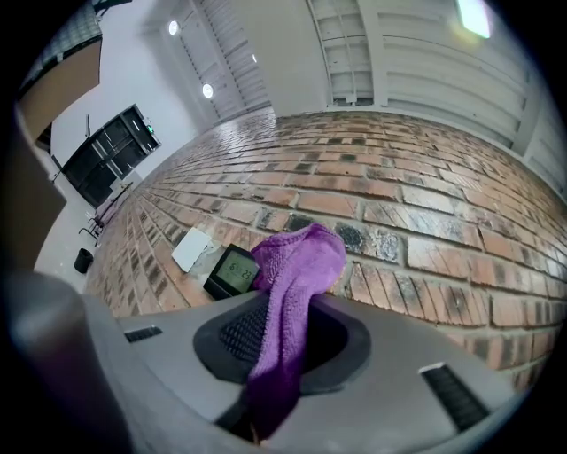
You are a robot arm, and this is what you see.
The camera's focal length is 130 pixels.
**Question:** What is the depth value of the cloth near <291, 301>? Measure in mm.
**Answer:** 81 mm.

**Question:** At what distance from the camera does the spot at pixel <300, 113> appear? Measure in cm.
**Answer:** 82.3 cm.

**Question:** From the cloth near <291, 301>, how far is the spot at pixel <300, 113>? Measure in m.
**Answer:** 1.151 m.

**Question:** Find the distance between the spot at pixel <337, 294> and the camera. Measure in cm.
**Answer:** 14.3 cm.

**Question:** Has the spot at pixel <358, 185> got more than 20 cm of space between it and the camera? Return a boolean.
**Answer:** True

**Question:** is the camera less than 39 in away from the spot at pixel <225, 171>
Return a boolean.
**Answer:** True

